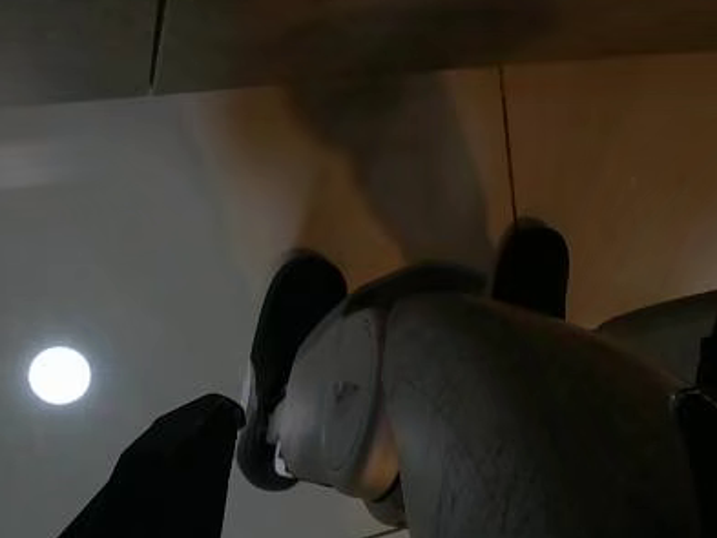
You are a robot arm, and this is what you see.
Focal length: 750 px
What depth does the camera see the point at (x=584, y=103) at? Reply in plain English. The point at (x=584, y=103) lies at roughly 0.630 meters from the camera.
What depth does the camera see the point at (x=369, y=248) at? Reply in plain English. The point at (x=369, y=248) lies at roughly 0.610 meters from the camera.
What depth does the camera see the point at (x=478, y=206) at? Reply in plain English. The point at (x=478, y=206) lies at roughly 0.633 meters from the camera.
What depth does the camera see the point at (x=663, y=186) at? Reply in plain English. The point at (x=663, y=186) lies at roughly 0.663 meters from the camera.
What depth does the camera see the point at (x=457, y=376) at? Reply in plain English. The point at (x=457, y=376) lies at roughly 0.181 meters from the camera.
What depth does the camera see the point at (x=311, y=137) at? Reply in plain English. The point at (x=311, y=137) lies at roughly 0.594 meters from the camera.
